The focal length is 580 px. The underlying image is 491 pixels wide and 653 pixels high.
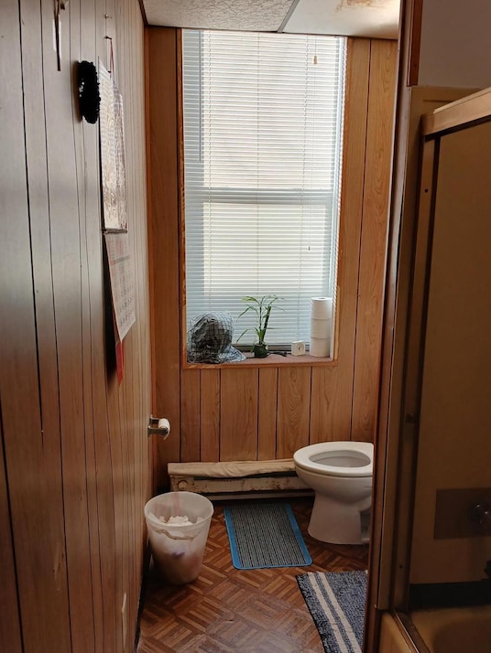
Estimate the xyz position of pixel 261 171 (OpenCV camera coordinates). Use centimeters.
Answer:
(9, -86, 323)

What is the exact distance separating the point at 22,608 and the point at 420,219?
1.36 m

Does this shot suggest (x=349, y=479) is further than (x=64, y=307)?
Yes

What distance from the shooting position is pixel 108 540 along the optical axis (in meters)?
1.32

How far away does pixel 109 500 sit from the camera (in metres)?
1.33

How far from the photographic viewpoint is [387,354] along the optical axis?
1717 mm

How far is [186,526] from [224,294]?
4.72 ft

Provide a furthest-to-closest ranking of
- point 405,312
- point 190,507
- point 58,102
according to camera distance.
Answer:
point 190,507, point 405,312, point 58,102

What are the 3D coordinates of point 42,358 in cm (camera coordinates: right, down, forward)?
(-26, 4, 75)

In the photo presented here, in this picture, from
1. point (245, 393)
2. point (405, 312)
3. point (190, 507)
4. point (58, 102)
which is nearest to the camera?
point (58, 102)

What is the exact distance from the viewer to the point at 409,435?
5.56 feet

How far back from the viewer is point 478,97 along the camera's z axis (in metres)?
1.37

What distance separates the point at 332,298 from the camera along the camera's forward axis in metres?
3.31

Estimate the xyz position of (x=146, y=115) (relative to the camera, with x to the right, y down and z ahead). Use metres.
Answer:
(-0.49, -1.03, 2.88)

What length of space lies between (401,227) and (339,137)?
1727 millimetres

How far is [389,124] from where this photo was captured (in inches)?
123

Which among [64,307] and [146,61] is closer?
[64,307]

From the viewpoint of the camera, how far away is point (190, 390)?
10.4ft

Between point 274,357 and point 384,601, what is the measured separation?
68.4 inches

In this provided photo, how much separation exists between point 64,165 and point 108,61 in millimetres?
657

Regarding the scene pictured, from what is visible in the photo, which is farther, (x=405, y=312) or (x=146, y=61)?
(x=146, y=61)

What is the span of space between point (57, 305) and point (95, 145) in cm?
50

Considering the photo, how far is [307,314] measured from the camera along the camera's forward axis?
3413 mm
